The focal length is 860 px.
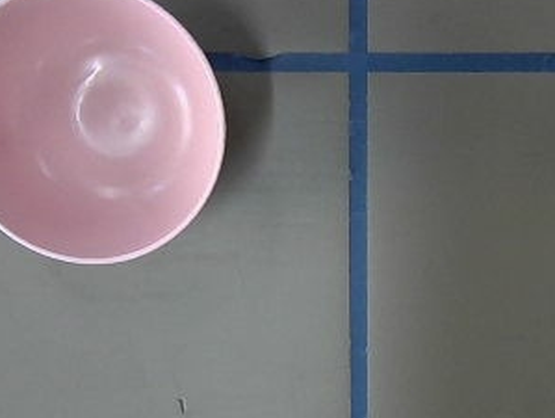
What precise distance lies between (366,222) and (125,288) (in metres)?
0.141

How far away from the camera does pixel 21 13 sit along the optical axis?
432 mm

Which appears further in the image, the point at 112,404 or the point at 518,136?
the point at 112,404

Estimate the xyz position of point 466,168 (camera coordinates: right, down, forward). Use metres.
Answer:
(0.102, -0.022, 0.457)

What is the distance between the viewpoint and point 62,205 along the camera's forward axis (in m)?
0.463

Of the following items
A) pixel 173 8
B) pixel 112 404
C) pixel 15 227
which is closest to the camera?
pixel 15 227

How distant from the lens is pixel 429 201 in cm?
46.2

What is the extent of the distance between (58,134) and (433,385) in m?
0.245

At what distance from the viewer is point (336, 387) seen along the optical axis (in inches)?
19.14

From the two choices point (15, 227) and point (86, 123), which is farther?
point (86, 123)

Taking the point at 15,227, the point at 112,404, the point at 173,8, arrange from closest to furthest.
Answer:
1. the point at 15,227
2. the point at 173,8
3. the point at 112,404

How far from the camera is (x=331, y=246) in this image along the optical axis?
1.556ft

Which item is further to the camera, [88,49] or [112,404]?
[112,404]

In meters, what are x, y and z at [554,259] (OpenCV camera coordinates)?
(0.151, 0.027, 0.457)

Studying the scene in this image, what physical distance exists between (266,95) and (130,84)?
0.071m

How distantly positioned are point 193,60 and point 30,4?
78 millimetres

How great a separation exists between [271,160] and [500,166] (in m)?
0.123

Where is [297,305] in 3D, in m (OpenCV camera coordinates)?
(0.011, 0.054, 0.482)

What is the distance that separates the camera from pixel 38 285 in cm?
50.3

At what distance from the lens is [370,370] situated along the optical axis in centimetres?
48.2

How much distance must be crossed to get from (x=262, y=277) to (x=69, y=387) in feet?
0.431

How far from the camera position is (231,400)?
0.497 metres

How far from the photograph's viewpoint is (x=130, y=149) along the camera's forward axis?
0.475 meters
